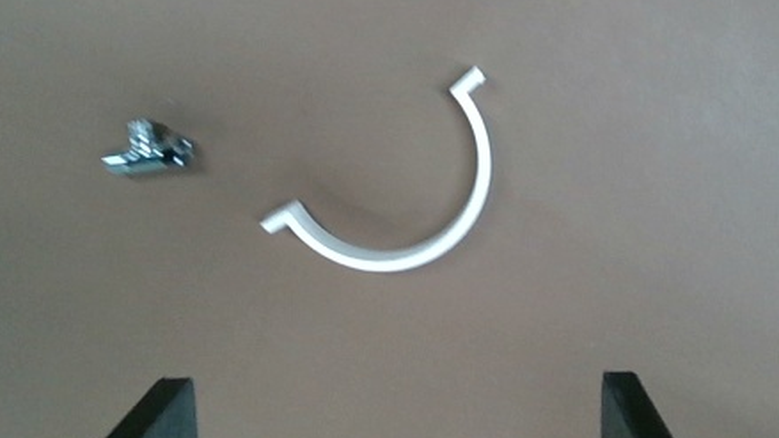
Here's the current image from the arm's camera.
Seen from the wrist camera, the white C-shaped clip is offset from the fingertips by 10.2cm to the left.
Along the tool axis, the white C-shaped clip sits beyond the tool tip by 33.6cm.
